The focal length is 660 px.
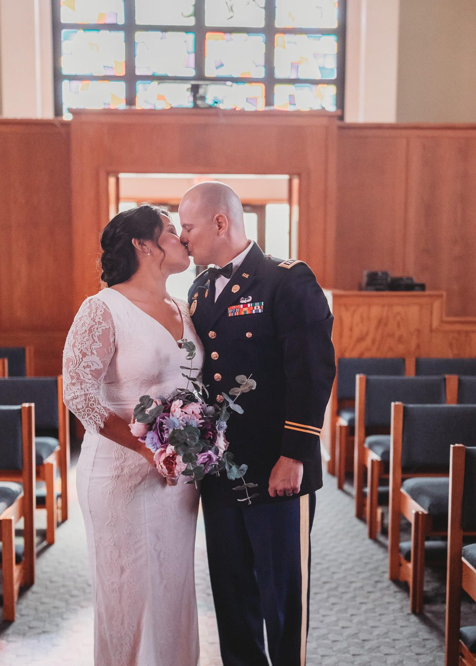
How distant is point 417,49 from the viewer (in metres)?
8.23

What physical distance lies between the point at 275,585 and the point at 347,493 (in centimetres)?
264

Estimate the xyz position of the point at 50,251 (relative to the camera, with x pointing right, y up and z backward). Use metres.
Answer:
(-1.85, 0.81, -6.45)

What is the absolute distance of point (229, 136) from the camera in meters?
6.10

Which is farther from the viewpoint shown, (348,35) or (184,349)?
(348,35)

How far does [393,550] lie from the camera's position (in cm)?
323

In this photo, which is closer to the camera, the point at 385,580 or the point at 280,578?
the point at 280,578

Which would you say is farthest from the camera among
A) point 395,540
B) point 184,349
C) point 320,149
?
point 320,149

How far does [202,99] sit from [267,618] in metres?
5.56

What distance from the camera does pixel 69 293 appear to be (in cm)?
649

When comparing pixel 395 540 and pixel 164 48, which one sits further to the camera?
pixel 164 48

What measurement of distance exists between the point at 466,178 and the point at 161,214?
18.2 feet

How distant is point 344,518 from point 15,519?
2.04 meters

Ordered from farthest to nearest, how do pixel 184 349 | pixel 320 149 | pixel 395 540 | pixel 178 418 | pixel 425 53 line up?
pixel 425 53 → pixel 320 149 → pixel 395 540 → pixel 184 349 → pixel 178 418

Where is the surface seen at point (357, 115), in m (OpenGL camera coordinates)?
(1.52, 2.76, -8.29)

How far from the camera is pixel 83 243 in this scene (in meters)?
5.97

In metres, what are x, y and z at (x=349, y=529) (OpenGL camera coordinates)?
(0.66, -1.17, -3.90)

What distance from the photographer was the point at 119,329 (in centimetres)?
188

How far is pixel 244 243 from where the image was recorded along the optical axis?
2.10 meters

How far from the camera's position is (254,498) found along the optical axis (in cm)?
196

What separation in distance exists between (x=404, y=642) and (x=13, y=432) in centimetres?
195

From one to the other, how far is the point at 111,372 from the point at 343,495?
2.99m

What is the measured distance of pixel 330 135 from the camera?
617cm
